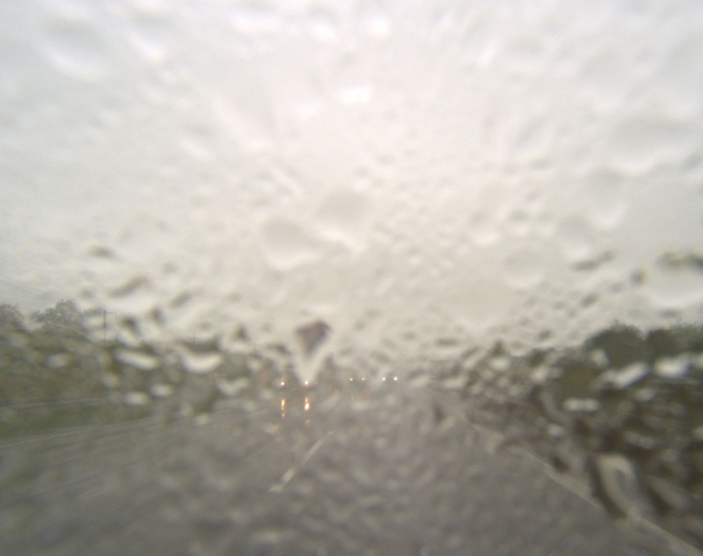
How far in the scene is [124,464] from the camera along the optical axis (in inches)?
319

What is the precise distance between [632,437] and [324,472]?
5.12m

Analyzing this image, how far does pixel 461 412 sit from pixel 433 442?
7.85m

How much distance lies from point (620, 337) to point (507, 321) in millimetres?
63036

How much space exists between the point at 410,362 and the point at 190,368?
4192cm

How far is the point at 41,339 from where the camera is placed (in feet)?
86.1

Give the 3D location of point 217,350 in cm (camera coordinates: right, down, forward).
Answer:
(-1590, 898, 5610)

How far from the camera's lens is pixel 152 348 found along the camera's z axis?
139 feet

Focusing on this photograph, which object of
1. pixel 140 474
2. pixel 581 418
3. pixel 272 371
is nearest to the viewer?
pixel 140 474

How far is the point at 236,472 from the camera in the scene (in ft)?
24.7

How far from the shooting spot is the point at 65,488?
651 cm

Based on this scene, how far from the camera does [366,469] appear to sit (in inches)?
266

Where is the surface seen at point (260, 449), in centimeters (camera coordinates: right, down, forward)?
(-202, 378, 983)

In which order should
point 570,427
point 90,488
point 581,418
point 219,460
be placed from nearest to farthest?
1. point 90,488
2. point 219,460
3. point 581,418
4. point 570,427

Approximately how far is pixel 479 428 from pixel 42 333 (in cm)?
2843

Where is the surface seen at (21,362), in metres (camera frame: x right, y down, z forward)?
(-16.31, 4.37, 23.85)

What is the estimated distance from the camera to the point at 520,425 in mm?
12632

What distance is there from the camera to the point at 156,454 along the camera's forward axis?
9.50 meters

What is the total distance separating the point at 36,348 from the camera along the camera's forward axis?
25140 mm

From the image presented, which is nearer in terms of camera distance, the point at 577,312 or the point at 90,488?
the point at 577,312

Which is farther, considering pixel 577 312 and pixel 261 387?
pixel 261 387

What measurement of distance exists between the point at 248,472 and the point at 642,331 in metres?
62.7

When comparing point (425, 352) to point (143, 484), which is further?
point (143, 484)
